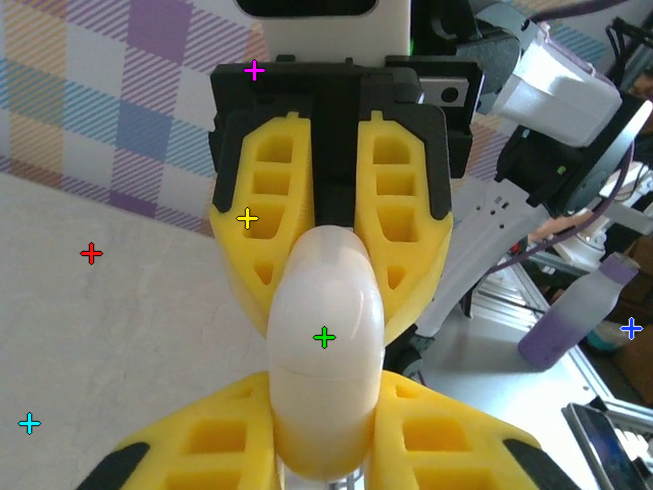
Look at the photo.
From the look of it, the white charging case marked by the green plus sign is 0.062 metres from the camera.
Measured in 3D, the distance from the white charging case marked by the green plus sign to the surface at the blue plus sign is 3.479 metres.
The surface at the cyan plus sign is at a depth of 0.380 metres.
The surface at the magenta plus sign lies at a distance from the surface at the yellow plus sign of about 0.058 metres.
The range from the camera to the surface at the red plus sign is 0.584 metres.
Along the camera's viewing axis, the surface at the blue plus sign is 2.743 metres out.
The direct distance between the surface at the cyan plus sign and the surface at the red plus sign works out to 0.264 metres.
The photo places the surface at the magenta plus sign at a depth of 0.133 metres.
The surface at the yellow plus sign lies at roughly 0.105 metres from the camera.
